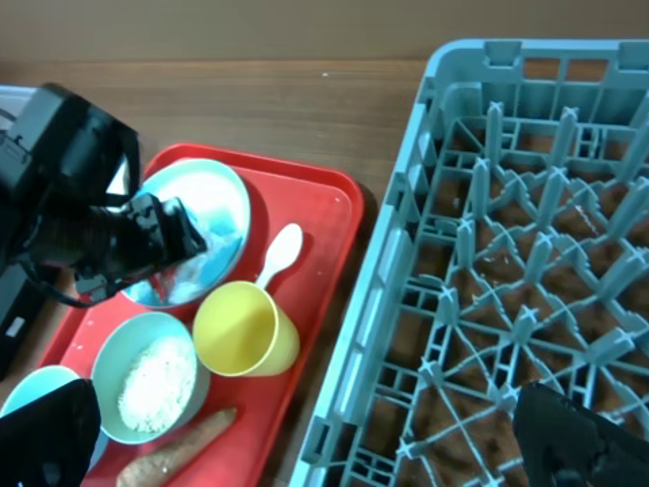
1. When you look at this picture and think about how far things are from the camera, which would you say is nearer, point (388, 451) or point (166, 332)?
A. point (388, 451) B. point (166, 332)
A
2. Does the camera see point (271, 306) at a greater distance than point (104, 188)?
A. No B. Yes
B
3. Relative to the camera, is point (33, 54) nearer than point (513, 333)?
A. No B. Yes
A
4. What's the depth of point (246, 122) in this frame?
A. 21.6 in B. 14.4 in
A
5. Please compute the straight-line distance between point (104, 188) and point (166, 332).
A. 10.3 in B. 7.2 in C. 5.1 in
B
